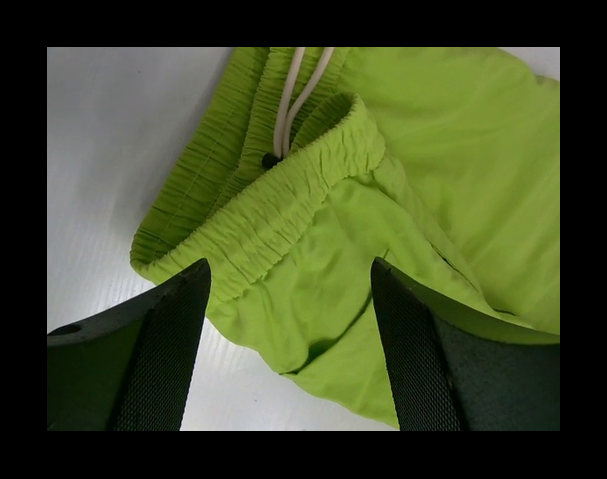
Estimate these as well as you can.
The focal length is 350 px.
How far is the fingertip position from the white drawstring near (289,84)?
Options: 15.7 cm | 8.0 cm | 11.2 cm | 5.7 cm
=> 11.2 cm
